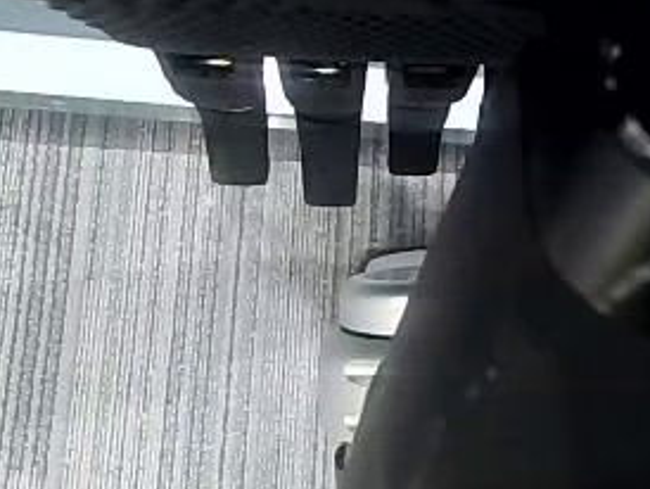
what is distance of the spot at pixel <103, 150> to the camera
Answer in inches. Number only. 23.7
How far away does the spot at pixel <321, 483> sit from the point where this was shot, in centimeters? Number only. 59.6
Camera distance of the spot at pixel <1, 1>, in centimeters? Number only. 43.7
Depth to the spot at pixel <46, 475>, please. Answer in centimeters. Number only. 58.9
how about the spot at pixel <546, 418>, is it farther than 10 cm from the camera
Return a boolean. false
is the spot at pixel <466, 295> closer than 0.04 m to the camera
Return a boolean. false
